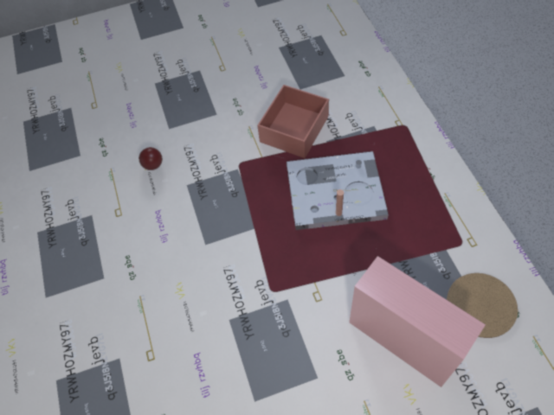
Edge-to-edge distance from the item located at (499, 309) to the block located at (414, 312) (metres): 0.04 m
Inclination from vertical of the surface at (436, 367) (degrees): 0°
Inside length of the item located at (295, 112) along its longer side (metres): 0.10 m
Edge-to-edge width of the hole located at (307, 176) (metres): 0.04 m
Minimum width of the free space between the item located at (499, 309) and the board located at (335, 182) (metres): 0.15 m
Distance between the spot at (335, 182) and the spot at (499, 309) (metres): 0.33 m
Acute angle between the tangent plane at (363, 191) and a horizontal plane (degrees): 0°
